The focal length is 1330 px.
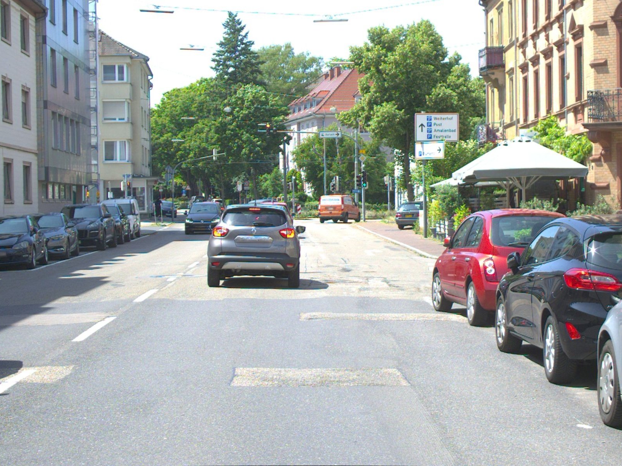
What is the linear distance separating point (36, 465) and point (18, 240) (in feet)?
89.3

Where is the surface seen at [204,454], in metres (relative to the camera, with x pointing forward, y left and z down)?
(8.16, 0.65, 1.35)

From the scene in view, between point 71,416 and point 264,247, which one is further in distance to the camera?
point 264,247

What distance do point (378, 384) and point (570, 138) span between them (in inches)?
1375

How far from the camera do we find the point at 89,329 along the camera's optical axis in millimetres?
16575

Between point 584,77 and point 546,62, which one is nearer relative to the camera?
point 584,77

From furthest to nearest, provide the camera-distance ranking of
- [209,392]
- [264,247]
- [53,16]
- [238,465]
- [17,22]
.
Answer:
[53,16] → [17,22] → [264,247] → [209,392] → [238,465]

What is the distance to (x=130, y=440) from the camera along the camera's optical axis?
8.75 metres

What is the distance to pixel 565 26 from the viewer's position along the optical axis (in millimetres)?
48108

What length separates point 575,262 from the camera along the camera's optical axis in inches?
450

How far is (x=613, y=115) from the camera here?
4007cm

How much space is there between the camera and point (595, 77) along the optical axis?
42199 mm

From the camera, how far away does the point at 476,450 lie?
334 inches

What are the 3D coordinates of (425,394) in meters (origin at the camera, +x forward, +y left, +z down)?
(10.91, -0.94, 1.31)

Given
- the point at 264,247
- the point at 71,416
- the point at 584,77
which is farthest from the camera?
the point at 584,77

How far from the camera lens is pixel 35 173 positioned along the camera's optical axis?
5320cm

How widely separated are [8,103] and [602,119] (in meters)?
21.1

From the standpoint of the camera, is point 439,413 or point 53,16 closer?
point 439,413

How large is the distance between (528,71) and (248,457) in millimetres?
49140

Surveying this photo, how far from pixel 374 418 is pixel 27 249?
85.4 feet

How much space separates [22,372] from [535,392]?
15.3ft

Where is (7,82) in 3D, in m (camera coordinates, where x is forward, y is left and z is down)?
(48.11, 10.99, -5.43)

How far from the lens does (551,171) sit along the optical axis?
4060cm
